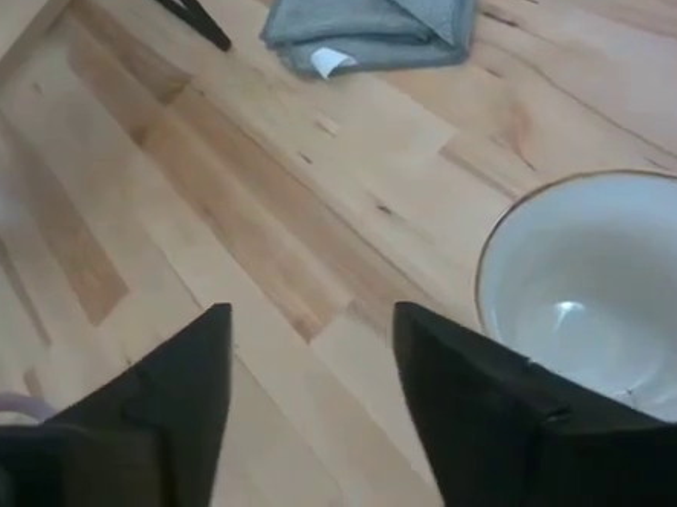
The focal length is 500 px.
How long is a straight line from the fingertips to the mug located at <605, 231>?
It measures 18.2cm.
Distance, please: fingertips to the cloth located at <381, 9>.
I estimate 33.6cm.
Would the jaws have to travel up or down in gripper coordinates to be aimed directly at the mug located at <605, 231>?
It's down in the gripper's frame.
